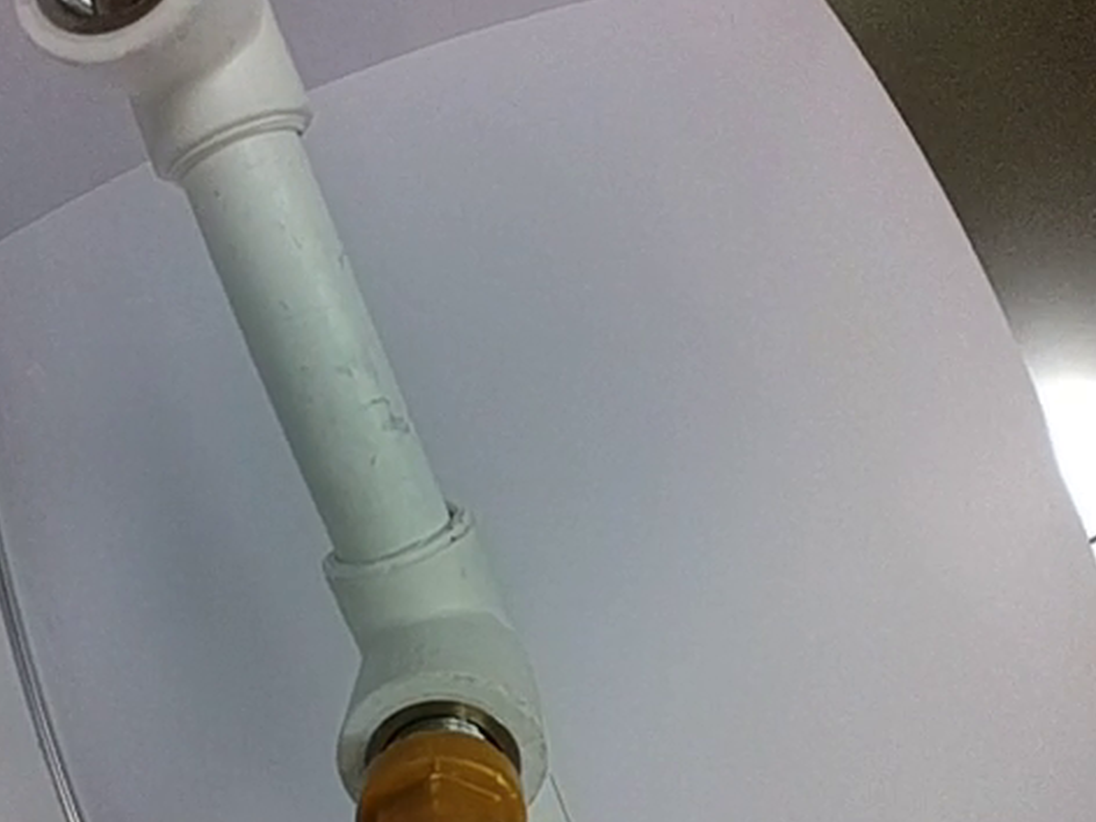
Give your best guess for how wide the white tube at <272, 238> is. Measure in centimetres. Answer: About 2.4 centimetres, judging by the image.
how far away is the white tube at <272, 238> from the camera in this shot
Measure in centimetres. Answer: It's roughly 14.4 centimetres from the lens.
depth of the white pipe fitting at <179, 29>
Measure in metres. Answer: It's roughly 0.114 metres from the lens.
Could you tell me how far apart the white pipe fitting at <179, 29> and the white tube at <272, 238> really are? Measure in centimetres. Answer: Around 4.4 centimetres.
